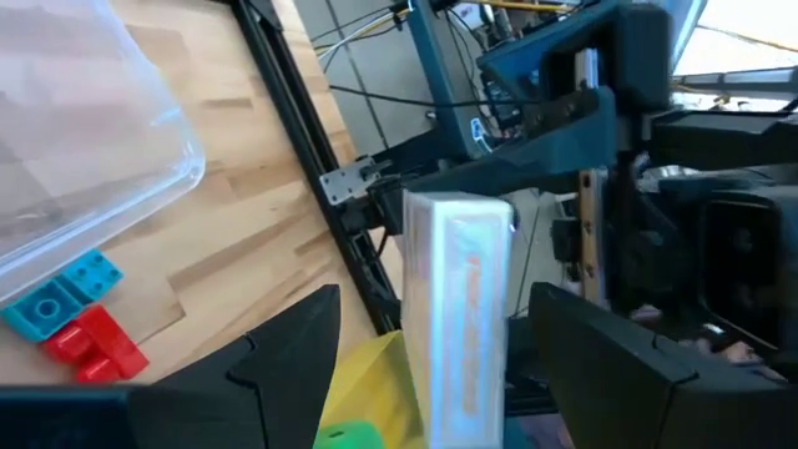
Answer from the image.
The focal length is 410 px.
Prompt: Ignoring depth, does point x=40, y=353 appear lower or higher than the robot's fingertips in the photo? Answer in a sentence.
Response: In the photo, point x=40, y=353 appears lower than the robot's fingertips.

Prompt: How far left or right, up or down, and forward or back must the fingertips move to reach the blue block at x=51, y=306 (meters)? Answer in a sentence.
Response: Move the gripper 0.269 meters to the left, 0.099 meters down and 0.159 meters forward.

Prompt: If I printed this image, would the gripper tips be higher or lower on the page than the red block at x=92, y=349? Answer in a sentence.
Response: In the image, the gripper tips appear higher than the red block at x=92, y=349.

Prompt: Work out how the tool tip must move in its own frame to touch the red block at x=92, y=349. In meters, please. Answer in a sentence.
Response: It's 0.247 meters to the left, 0.136 meters down and 0.158 meters forward.

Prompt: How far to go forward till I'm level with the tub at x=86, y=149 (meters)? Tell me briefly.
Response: 0.268 meters.

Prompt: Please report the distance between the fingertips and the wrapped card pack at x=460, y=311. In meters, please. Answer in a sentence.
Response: I'd put it at 0.009 meters.

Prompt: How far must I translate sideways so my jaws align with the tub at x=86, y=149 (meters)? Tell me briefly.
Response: 0.298 meters to the left or so.

